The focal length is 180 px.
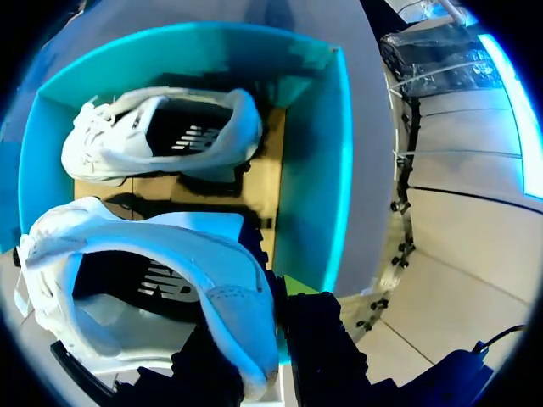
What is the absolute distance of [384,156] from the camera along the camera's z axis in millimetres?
286

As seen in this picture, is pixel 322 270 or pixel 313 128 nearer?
pixel 322 270

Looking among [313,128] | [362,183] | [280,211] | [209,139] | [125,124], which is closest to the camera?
[125,124]

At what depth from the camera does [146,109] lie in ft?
0.333

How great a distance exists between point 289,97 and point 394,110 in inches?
66.23

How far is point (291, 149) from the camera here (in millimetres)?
206

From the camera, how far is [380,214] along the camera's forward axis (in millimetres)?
303

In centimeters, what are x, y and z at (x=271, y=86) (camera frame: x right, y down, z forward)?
(0.2, -13.9, 17.2)

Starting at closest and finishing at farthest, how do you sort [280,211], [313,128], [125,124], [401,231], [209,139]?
[125,124]
[313,128]
[209,139]
[280,211]
[401,231]

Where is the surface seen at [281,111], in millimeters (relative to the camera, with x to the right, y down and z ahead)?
(16, -135, 226)

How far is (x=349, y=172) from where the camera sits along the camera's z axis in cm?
11.2

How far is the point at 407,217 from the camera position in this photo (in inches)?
54.87

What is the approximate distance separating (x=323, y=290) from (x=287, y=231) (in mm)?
96

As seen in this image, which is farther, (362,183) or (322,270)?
(362,183)

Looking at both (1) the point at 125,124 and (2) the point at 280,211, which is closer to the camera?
(1) the point at 125,124

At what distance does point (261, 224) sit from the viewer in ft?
0.799

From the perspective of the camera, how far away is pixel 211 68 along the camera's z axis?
5.28 inches

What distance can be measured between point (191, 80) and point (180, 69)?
0.088ft

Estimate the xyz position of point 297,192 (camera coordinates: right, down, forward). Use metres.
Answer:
(0.028, -0.015, 0.185)

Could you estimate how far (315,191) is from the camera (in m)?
0.148

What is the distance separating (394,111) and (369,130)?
5.056 ft

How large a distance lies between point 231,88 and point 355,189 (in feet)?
0.801

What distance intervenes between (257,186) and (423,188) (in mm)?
1424
